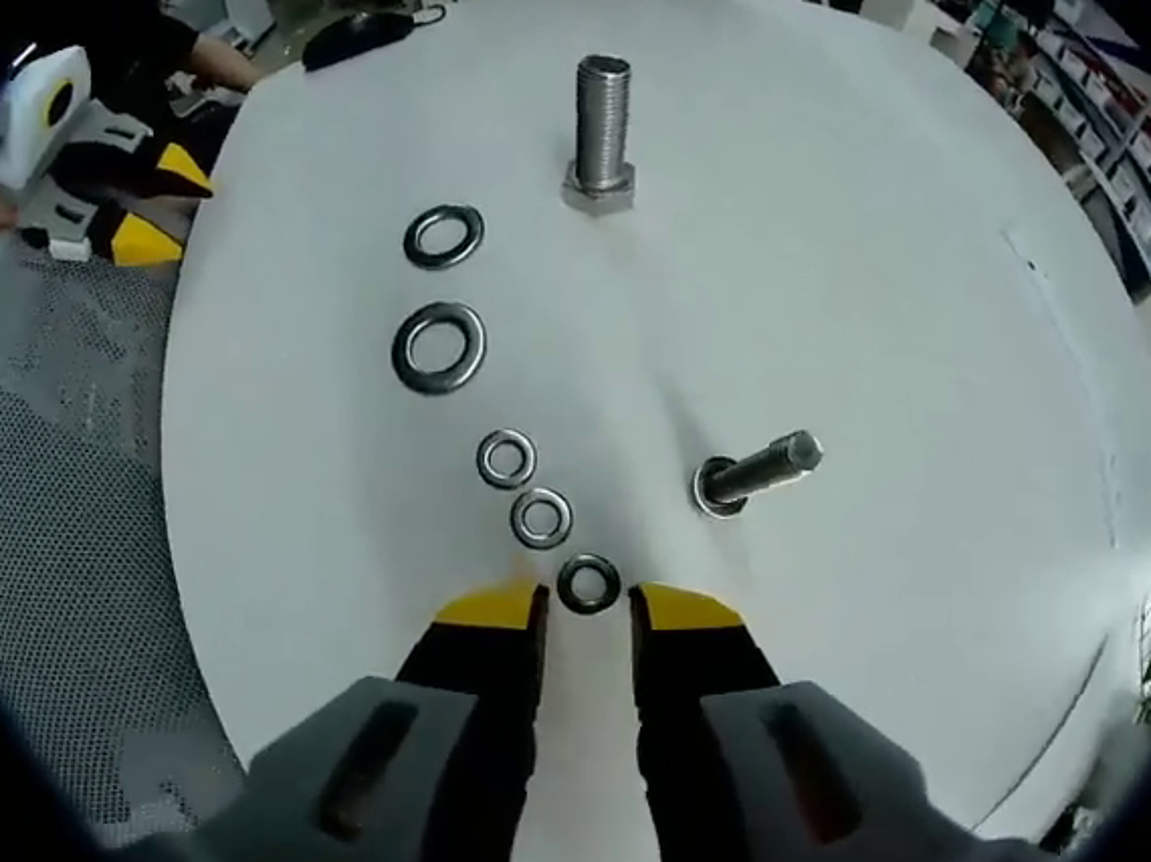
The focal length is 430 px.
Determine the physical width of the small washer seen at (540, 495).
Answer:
1.9cm
